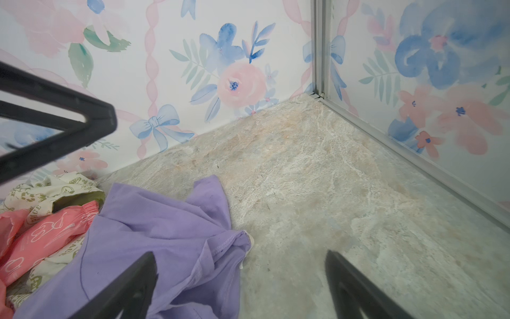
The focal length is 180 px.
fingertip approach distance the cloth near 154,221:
0.16 meters.
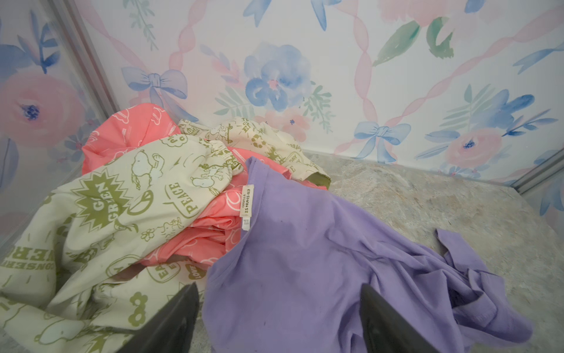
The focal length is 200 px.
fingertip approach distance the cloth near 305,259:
0.12 meters.
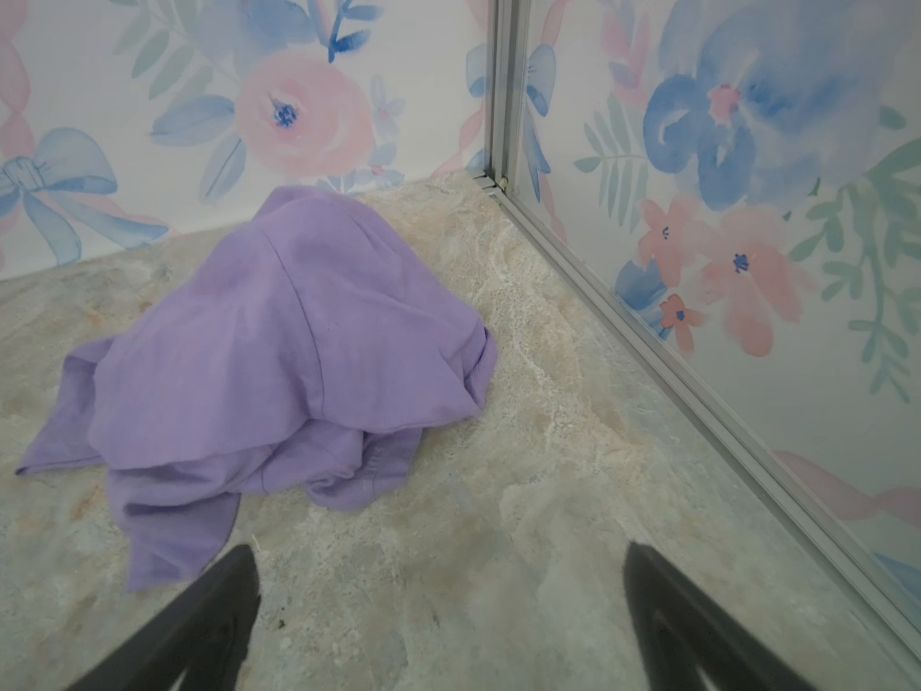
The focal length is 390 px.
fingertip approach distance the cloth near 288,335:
0.13 meters.
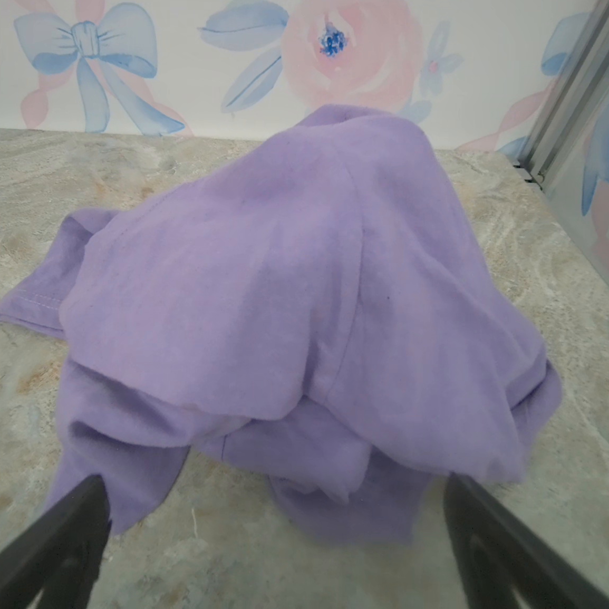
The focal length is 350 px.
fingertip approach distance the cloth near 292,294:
0.06 meters.
